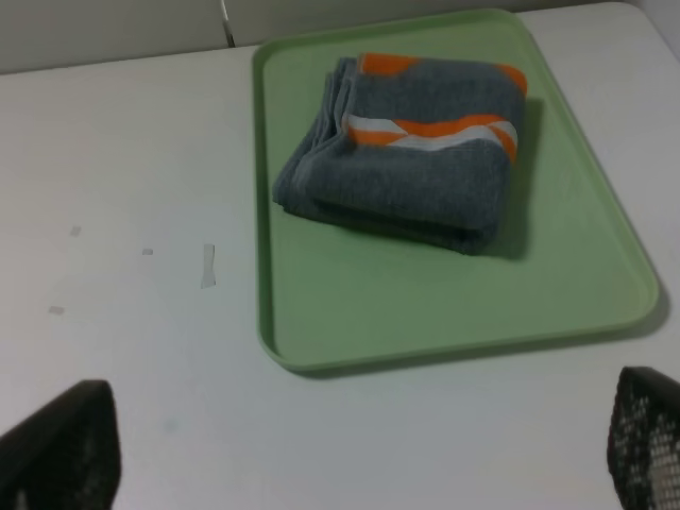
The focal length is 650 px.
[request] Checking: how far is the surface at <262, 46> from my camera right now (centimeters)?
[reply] ~62.0 cm
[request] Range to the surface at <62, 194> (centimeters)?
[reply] ~52.6 cm
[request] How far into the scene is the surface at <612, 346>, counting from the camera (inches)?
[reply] ~16.3 in
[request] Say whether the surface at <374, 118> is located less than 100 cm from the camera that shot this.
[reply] yes
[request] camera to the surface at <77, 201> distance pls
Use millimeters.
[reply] ~521 mm
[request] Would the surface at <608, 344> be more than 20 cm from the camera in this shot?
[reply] yes
